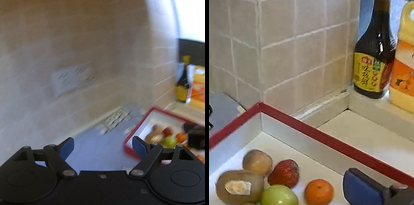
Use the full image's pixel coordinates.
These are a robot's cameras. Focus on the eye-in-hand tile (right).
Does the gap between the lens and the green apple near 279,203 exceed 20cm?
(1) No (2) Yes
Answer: 2
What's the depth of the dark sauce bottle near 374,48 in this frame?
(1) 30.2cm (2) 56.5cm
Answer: 2
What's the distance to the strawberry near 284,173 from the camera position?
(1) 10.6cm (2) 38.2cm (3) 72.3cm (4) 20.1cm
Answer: 2
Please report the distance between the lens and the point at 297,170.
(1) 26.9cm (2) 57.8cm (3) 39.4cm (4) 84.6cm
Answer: 3
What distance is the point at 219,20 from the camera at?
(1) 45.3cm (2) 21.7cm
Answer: 1
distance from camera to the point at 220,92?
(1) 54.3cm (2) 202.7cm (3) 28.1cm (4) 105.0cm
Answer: 1
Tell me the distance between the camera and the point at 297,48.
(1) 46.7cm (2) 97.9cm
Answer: 1
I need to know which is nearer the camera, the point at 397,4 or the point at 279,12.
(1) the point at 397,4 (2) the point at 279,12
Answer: 2
